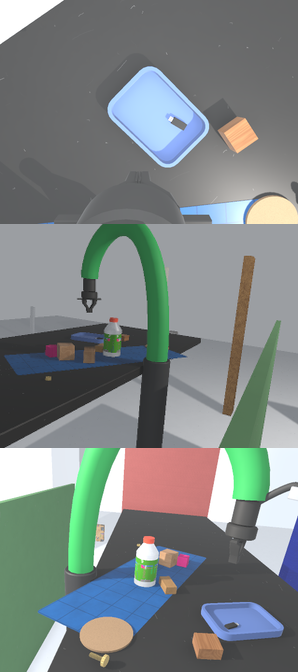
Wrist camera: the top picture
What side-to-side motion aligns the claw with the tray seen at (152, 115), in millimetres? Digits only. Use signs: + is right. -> +16
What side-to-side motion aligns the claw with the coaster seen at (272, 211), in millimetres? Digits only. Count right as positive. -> +246
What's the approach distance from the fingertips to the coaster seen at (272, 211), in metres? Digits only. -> 0.130
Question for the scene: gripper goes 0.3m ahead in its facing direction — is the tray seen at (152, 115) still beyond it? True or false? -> False.
